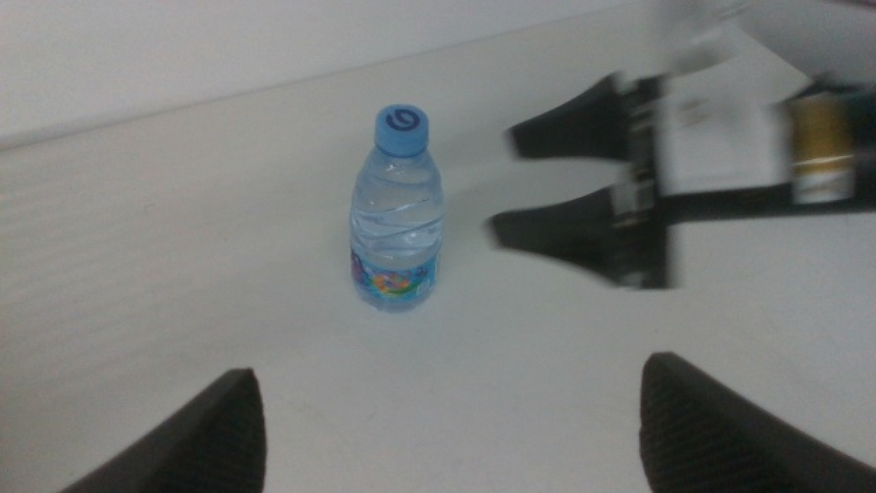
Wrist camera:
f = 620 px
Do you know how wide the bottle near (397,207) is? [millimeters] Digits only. 59
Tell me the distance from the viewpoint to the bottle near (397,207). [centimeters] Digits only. 37.5
